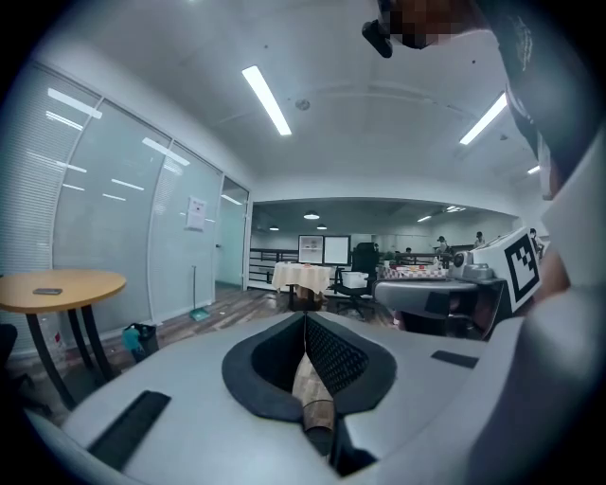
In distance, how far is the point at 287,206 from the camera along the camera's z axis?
17.018 ft

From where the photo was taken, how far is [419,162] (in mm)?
2378

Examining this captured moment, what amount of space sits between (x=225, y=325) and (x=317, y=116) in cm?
382.6

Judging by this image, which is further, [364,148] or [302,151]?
[302,151]

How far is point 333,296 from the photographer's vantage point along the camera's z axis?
9.169 feet

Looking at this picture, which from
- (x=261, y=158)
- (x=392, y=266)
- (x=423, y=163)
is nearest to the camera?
(x=392, y=266)

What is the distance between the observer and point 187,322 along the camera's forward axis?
4.528 ft

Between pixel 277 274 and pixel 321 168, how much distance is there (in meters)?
2.452

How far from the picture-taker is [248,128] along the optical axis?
2.418m

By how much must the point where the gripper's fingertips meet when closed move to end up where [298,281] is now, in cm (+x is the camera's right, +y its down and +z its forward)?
(-7.8, 47.1, 177.6)

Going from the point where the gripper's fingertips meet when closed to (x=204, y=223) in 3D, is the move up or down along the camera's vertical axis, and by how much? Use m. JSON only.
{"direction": "up", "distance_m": 0.379}

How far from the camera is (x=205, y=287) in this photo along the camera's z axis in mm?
2034

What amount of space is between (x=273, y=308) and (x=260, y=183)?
2891 mm

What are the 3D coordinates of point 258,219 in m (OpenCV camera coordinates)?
(-1.814, -0.942, 5.445)

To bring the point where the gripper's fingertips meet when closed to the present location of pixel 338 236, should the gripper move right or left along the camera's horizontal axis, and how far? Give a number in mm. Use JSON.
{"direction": "right", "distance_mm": 503}

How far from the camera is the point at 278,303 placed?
242.8 cm

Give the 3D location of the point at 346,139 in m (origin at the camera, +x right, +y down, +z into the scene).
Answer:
(0.957, -2.354, 2.760)

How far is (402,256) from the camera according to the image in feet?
8.557

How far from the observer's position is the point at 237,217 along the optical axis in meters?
3.121

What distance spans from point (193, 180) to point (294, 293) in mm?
2767

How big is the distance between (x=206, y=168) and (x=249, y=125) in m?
1.334

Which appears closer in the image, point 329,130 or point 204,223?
point 204,223

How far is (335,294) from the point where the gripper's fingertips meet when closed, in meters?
2.988

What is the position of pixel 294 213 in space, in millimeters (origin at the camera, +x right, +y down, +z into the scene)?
(-337, -1107, 5267)

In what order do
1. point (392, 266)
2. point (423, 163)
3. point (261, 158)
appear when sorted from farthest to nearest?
point (261, 158), point (423, 163), point (392, 266)

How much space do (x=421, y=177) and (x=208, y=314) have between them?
4.630 meters

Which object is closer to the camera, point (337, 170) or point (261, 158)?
point (337, 170)
